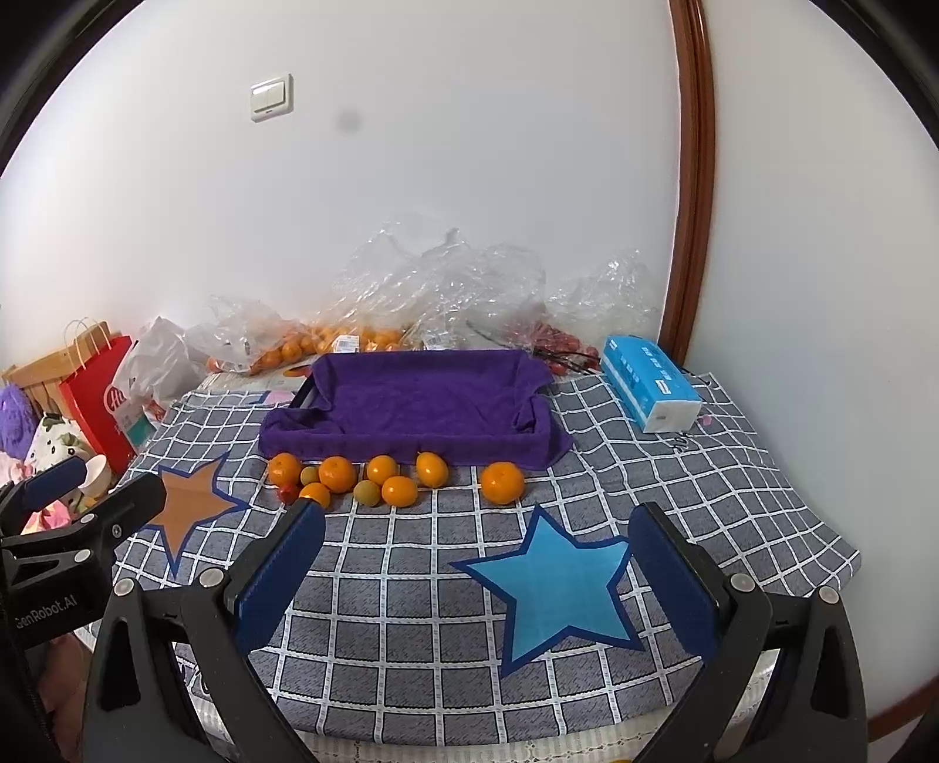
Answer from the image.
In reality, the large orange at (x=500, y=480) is 4.2 centimeters wide.
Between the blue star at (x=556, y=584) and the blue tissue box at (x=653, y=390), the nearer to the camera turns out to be the blue star.
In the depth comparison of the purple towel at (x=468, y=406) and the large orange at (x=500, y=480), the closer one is the large orange.
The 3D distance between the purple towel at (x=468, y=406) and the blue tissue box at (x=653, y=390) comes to 24.0 centimeters.
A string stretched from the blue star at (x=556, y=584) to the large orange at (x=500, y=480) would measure 11.2 centimeters.
